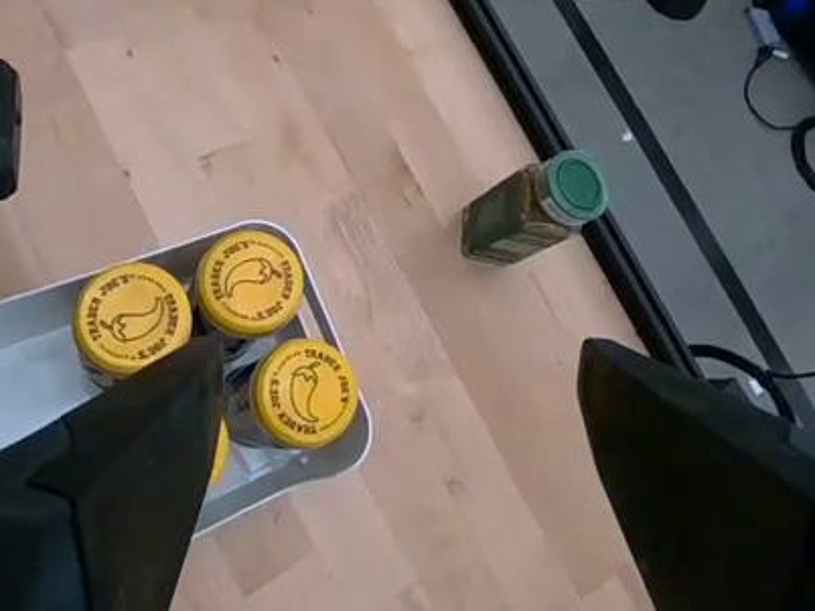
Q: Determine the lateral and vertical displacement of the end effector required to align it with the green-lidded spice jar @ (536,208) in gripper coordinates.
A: right 0.108 metres; down 0.061 metres
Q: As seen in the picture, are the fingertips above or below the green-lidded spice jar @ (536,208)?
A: below
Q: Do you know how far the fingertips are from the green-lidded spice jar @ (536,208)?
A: 0.317 metres
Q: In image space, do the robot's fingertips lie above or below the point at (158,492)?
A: above
